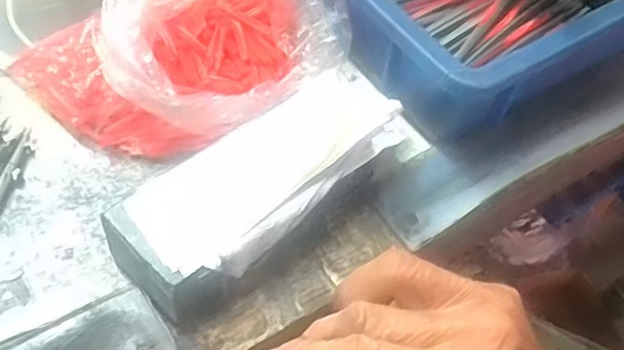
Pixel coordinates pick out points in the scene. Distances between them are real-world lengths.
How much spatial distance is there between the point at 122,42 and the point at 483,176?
0.753 feet

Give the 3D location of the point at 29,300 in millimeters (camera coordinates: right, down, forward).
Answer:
(-148, 66, 340)

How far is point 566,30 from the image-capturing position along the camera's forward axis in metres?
0.393

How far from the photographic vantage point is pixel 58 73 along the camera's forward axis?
40.6cm

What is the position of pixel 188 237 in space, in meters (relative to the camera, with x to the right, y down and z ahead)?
(-0.061, 0.031, 0.320)

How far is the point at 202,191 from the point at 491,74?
0.174 metres

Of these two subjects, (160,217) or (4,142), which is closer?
(160,217)

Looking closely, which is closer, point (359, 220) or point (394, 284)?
point (394, 284)

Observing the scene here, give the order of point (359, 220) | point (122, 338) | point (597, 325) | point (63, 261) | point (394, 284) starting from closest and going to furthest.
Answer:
point (394, 284), point (122, 338), point (63, 261), point (359, 220), point (597, 325)

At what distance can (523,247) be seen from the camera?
1.063 metres

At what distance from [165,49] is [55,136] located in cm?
8.9

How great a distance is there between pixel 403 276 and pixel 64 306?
0.646ft

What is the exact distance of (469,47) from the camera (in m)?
0.408

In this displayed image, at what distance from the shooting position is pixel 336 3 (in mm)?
436

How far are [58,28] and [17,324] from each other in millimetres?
232

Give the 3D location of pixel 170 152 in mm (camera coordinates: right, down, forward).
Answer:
(-87, -14, 400)

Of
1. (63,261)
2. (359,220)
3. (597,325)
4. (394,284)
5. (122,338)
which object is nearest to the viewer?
(394,284)

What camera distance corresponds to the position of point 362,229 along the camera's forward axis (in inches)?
15.32

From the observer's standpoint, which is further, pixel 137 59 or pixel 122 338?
pixel 137 59

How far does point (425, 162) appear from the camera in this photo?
0.413 m

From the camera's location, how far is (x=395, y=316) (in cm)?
22.2

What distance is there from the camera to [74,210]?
37.6 centimetres

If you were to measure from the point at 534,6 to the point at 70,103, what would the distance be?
0.299m
